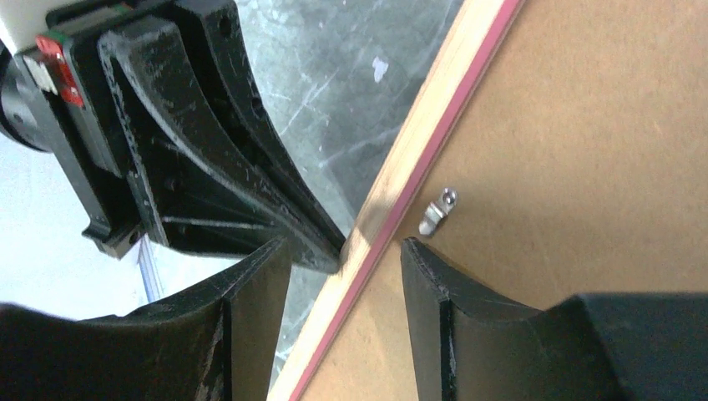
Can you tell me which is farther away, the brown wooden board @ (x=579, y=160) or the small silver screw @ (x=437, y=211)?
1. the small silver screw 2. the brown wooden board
1. the small silver screw
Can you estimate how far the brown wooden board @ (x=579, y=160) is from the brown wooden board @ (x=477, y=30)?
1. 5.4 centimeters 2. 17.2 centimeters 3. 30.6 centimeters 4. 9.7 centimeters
1. 5.4 centimeters
